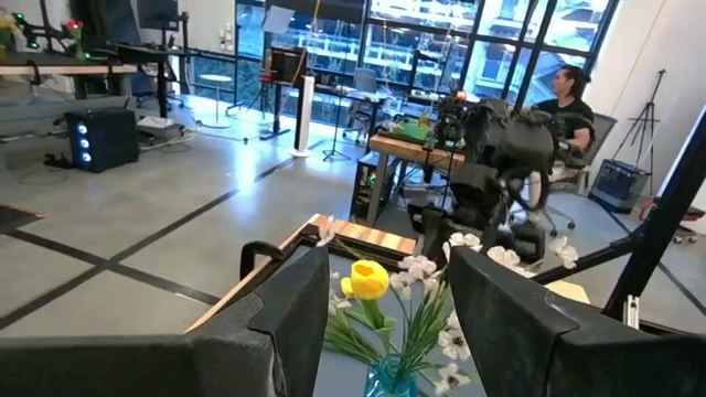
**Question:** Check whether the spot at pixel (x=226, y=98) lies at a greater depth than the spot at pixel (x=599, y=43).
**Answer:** yes

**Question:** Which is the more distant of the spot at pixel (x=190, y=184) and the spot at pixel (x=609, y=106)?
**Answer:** the spot at pixel (x=609, y=106)

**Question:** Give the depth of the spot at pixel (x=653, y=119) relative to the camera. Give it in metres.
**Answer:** 4.14 metres

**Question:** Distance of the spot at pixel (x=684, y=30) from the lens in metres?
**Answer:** 3.80 metres

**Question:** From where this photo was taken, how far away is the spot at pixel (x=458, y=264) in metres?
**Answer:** 0.10 metres

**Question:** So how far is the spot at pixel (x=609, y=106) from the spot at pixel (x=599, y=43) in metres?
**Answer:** 0.74 metres

